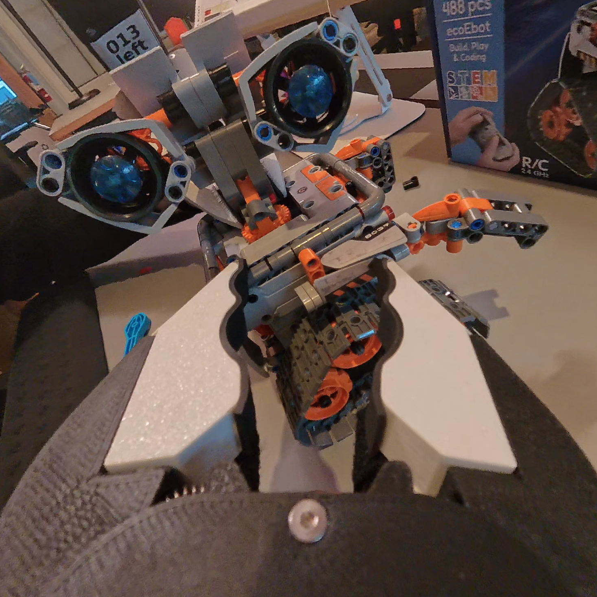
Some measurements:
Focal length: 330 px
Q: Would you say the spot at pixel (18, 314) lies more than 100cm from where the camera is?
A: nope
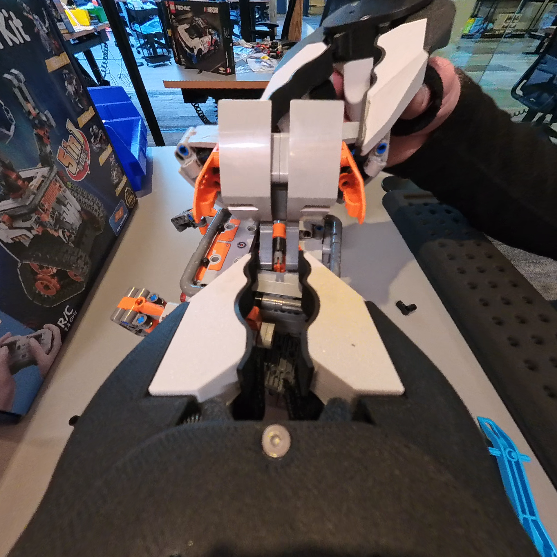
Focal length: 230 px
Q: Would you say the spot at pixel (78, 200) lies more than 10cm from where the camera is?
A: yep
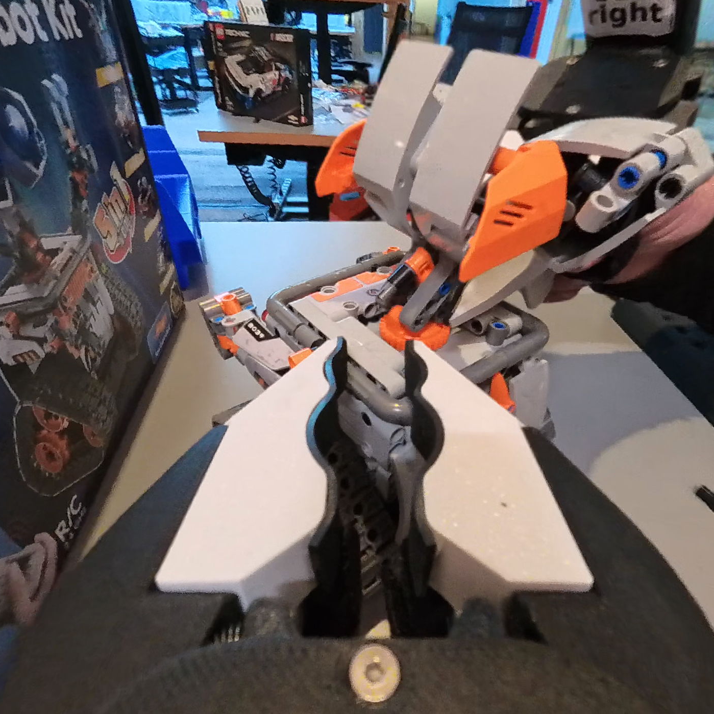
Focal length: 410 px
Q: Would you say the spot at pixel (96, 413) lies more than 15cm from where the camera is?
A: yep
